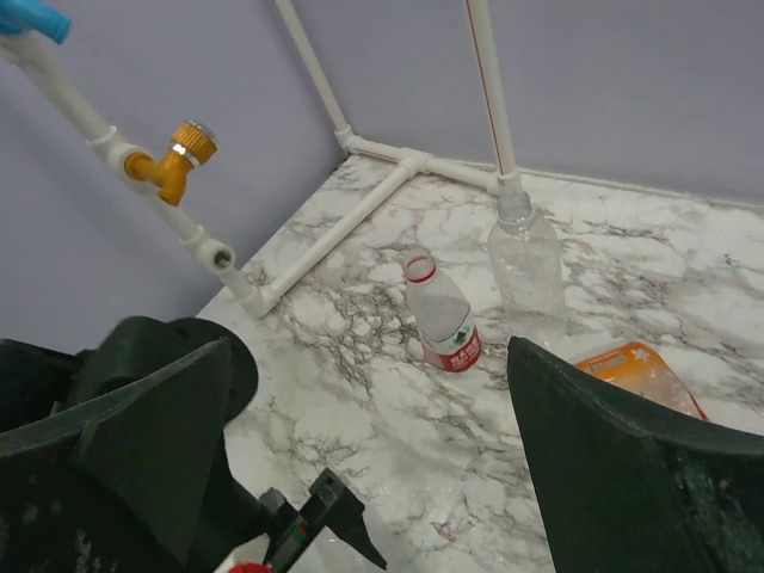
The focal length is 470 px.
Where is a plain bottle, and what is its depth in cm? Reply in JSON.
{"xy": [523, 244], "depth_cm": 40.5}
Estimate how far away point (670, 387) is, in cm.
39.2
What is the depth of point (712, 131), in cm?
53.1
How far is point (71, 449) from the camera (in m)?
0.076
